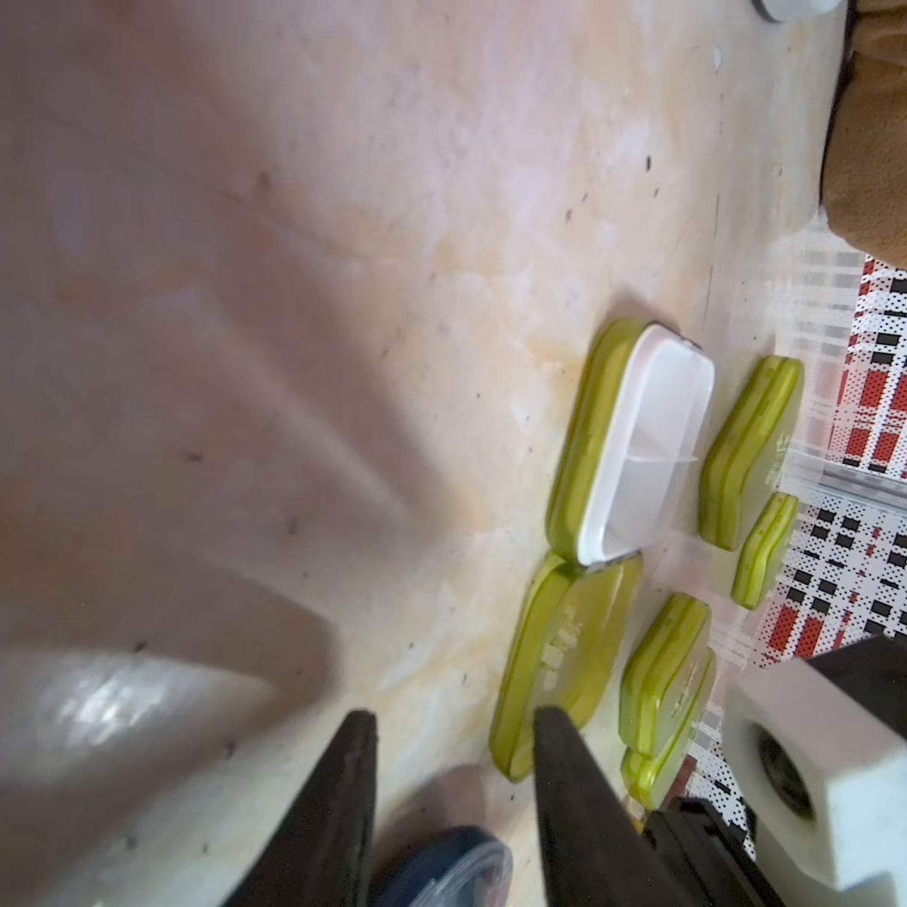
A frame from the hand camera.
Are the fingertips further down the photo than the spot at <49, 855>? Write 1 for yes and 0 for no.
0
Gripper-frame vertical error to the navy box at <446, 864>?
down by 2.7in
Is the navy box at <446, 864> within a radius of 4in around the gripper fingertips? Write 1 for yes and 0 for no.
1
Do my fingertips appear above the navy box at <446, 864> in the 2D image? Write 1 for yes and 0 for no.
1
